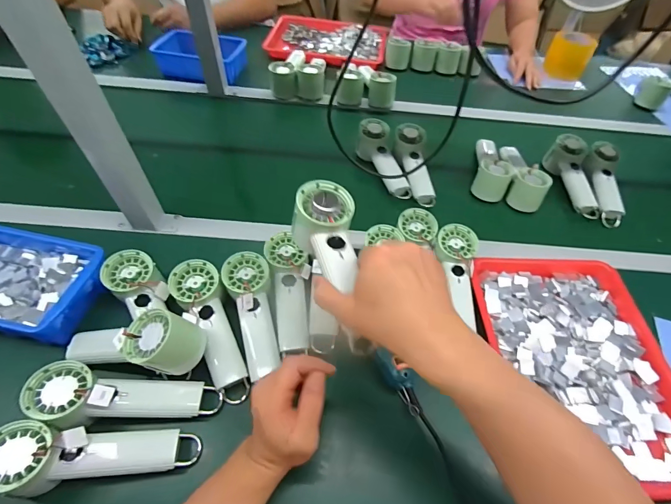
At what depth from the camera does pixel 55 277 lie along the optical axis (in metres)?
0.53

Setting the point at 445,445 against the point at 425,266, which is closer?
the point at 425,266

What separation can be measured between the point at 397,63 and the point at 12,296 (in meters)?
1.01

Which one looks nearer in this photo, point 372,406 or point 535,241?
point 372,406

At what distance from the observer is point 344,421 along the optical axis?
49.3cm

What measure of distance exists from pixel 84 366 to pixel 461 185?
2.309 feet

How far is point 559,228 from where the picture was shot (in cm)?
69.0

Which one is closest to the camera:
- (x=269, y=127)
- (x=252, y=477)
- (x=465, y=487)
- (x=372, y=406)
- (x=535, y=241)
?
(x=252, y=477)

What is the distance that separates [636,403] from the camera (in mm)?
446

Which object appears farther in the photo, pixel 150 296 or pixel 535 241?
pixel 535 241

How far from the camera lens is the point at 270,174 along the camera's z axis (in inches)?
45.16

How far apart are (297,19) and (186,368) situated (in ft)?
3.77

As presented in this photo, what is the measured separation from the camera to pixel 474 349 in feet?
0.88

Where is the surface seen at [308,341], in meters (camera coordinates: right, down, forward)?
(-0.036, 0.125, 0.488)

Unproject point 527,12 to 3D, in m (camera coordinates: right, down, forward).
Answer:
(0.640, -0.789, 1.172)

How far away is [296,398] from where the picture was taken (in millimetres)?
335

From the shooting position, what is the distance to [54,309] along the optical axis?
461 mm

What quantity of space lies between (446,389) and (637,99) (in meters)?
1.19

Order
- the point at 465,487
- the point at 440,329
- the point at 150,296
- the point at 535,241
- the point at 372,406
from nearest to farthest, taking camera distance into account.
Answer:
the point at 440,329, the point at 465,487, the point at 150,296, the point at 372,406, the point at 535,241

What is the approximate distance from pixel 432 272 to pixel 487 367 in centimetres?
8.7

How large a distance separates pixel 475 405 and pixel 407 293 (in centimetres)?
10.1

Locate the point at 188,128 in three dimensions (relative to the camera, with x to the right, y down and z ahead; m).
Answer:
(-0.389, -0.325, 0.981)

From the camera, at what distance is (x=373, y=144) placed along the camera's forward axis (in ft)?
2.40
